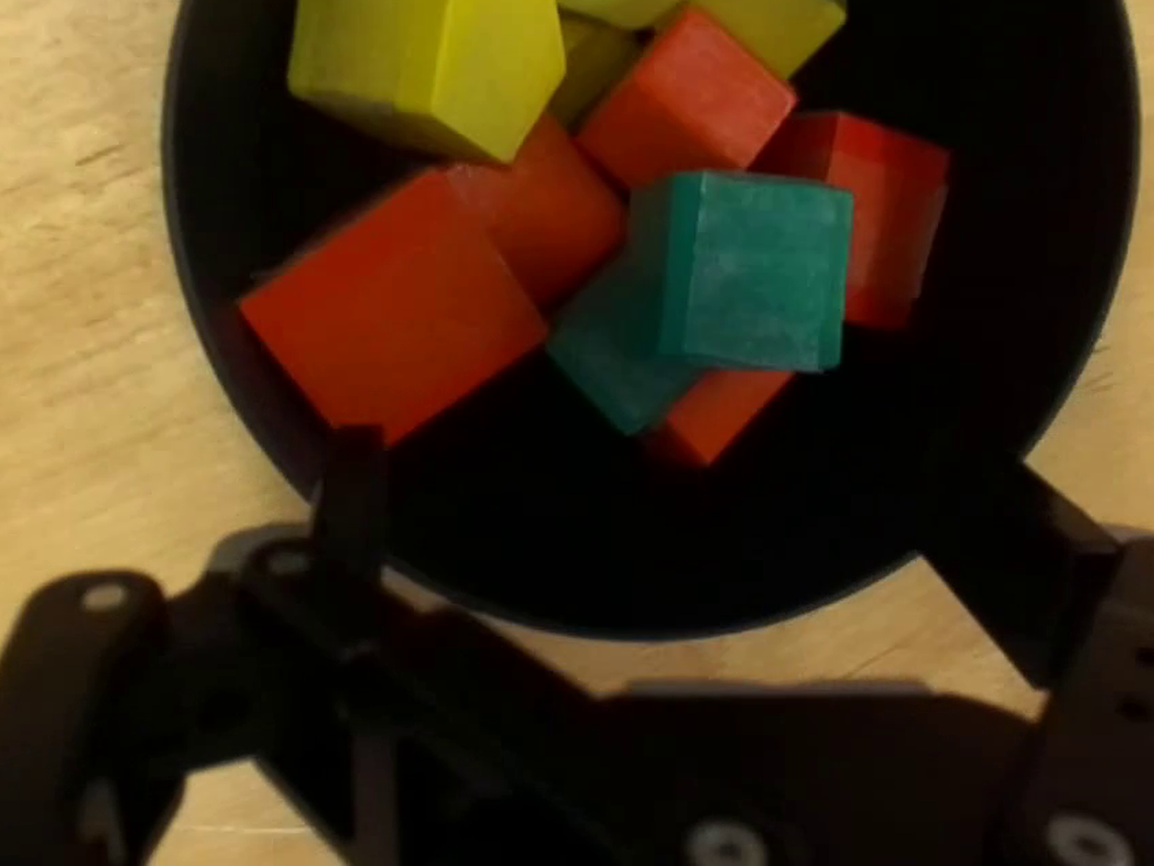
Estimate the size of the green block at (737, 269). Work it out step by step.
True span ≈ 3.3 cm
Edges: (729, 366), (745, 175)
Apparent span = √((745 − 729)² + (366 − 175)²) = 192 px
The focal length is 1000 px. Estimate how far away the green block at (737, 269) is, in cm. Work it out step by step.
Distance from the camera = focal length × true span ÷ apparent span = 1000 × 3.3 ÷ 192 = 17.2 cm
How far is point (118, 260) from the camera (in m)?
0.232
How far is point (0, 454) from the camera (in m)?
0.236
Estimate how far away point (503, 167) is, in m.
0.195
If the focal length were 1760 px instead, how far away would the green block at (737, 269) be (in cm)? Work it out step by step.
Distance from the camera = focal length × true span ÷ apparent span = 1760 × 3.3 ÷ 192 = 30.2 cm
